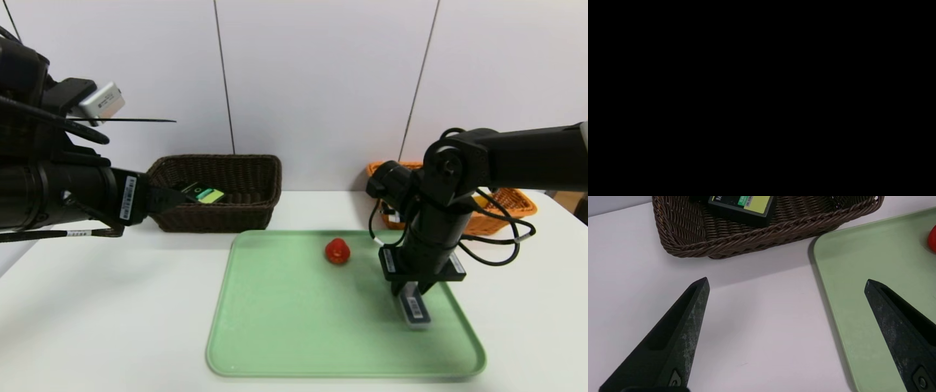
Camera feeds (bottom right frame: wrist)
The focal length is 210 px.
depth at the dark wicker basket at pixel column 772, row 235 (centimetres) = 26
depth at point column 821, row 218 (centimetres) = 26
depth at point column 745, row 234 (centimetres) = 26
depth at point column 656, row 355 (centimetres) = 7
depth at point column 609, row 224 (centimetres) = 42
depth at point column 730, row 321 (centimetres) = 33
